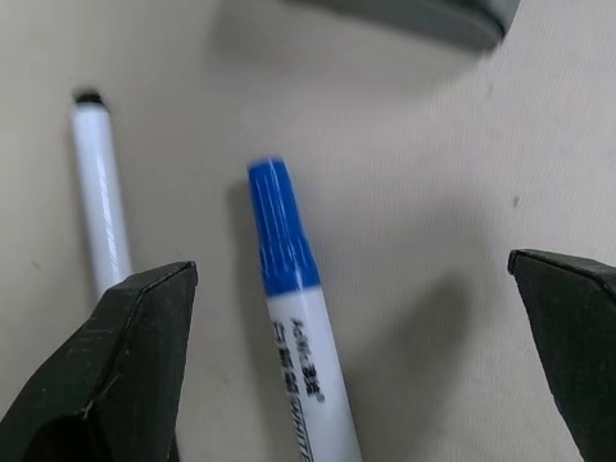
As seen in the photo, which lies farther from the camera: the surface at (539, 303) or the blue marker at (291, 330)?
Farther: the blue marker at (291, 330)

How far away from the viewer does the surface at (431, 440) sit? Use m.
Close to 0.126 m.

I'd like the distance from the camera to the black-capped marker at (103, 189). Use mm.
Somewhere near 141 mm.

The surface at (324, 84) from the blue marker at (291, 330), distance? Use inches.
Estimated: 2.5 in.

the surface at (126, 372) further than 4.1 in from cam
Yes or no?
No

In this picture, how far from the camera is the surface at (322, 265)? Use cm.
That's 13.3 cm.

